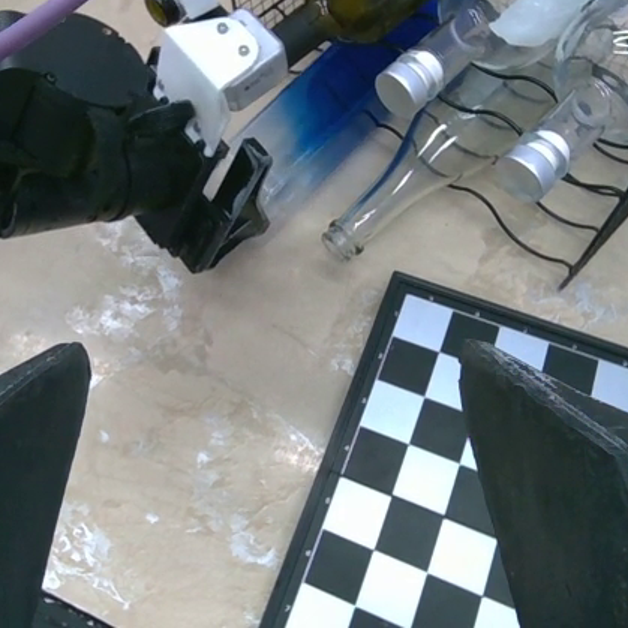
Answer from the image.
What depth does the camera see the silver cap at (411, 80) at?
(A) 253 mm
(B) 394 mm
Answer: B
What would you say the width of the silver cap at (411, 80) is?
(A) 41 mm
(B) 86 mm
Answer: A
